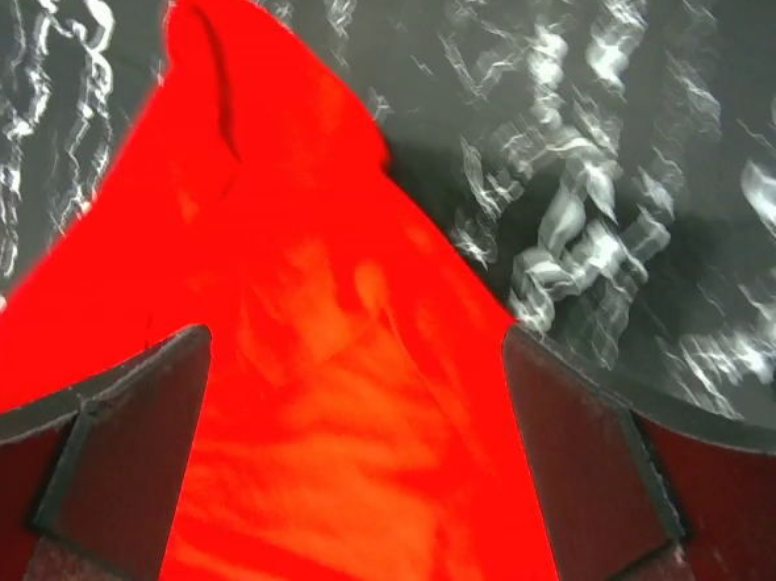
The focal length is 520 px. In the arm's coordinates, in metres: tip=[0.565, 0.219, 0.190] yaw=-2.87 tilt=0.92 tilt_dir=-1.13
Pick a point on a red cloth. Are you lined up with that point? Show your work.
Red cloth: pixel (357, 452)
Spot straight below the gripper: (418, 310)
Gap right in the image ~ -0.040 m
Gap up in the image ~ -0.091 m
Image right, in the arm's axes = (cos(yaw), sin(yaw)) = (cos(-2.87), sin(-2.87)) = (-0.963, -0.268)
Image up, in the arm's axes = (-sin(yaw), cos(yaw)) = (0.268, -0.963)
Move = gap right * image right + gap up * image up = -0.040 * (-0.963, -0.268) + (-0.091) * (0.268, -0.963) = (0.014, 0.098) m
Target = tip + move = (0.565, 0.219) + (0.014, 0.098) = (0.579, 0.317) m
Distance to move = sqrt(0.014**2 + 0.098**2) = 0.099 m
Lined up (within 0.02 m)? 0.099 >= 0.02, so no
